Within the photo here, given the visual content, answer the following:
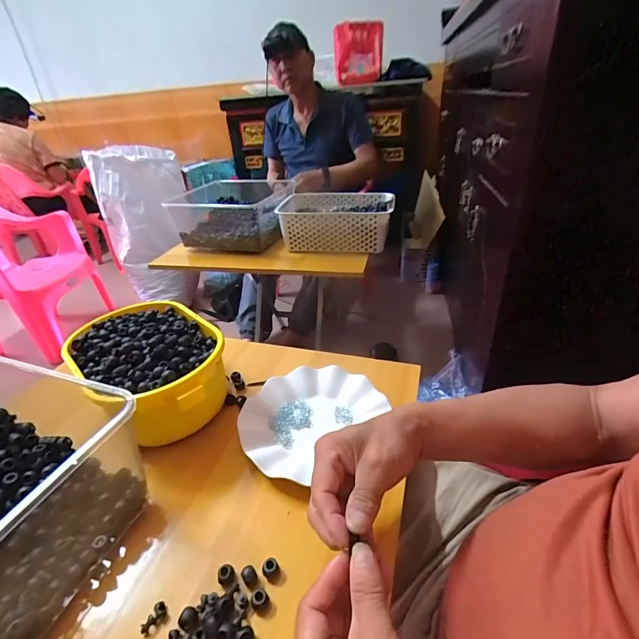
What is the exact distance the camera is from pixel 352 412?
18.90 inches

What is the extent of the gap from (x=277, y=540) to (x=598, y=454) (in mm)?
330

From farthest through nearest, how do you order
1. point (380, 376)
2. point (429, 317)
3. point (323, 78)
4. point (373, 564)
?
point (323, 78)
point (429, 317)
point (380, 376)
point (373, 564)

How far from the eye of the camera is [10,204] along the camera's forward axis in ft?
6.967

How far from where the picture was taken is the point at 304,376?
1.737ft

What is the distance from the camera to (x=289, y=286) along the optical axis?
189.2 centimetres

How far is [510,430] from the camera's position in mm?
369

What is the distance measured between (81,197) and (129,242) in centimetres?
102.1

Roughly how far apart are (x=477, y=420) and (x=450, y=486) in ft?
0.377

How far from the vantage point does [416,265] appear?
192.0 centimetres

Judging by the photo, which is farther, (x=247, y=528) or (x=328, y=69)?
(x=328, y=69)

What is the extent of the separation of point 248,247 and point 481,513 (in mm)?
852

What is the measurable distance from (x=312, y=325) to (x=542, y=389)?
1271mm

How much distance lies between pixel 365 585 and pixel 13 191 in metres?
2.753

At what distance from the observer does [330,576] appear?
10.19 inches

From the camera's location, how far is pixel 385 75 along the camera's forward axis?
5.851 ft

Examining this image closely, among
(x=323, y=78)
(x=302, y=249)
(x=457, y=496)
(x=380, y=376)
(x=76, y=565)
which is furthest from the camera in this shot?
(x=323, y=78)

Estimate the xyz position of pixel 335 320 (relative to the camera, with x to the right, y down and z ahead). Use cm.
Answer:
(7.3, 0.6, 167.0)

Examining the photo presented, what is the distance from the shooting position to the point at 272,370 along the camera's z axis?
0.639 meters

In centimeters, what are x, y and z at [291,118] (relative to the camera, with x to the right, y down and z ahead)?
(-11.3, -80.6, 145.9)

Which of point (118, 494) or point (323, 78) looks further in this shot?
point (323, 78)

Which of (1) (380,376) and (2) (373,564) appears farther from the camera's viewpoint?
(1) (380,376)

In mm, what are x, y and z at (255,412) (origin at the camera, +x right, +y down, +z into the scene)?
(-84, 123, 477)
